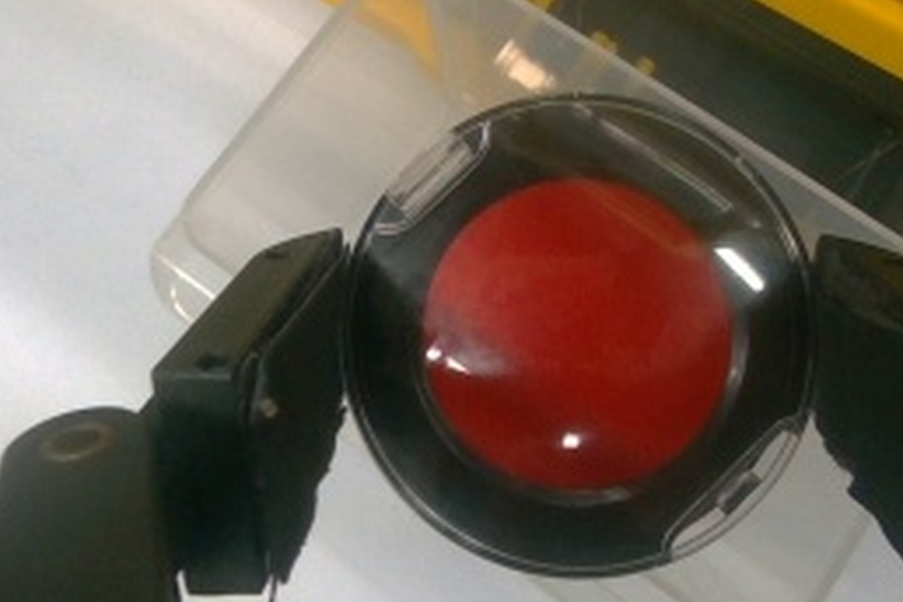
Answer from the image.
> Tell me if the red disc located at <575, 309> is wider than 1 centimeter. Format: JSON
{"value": true}
